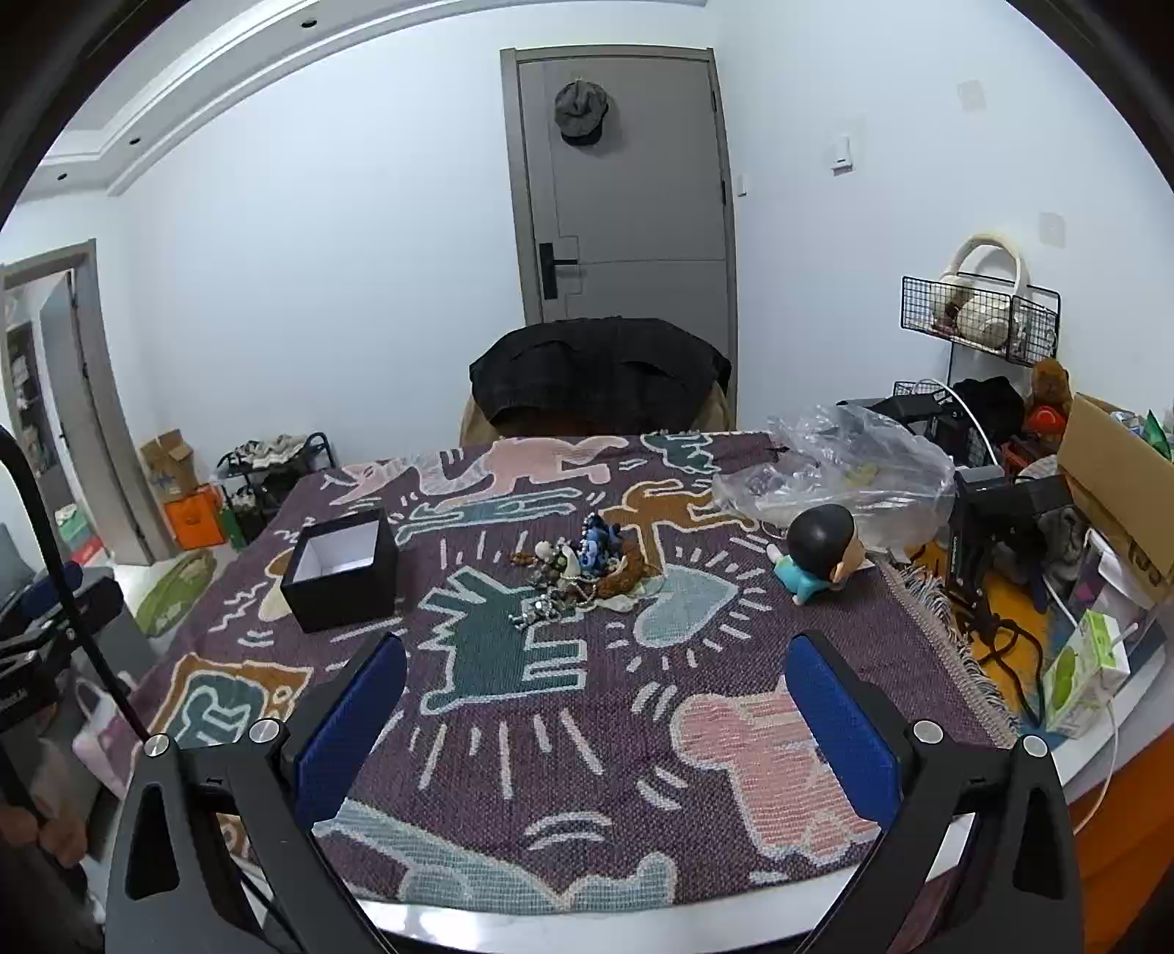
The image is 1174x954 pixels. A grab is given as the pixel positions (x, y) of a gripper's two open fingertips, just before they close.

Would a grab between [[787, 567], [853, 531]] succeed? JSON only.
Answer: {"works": true}

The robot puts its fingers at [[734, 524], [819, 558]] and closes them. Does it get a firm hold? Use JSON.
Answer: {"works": false, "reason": "finger_hits_object"}

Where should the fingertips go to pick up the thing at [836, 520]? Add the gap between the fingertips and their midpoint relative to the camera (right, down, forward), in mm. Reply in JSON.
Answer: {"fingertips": [[781, 528], [867, 563]], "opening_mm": 84, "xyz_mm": [191, 33, 341]}

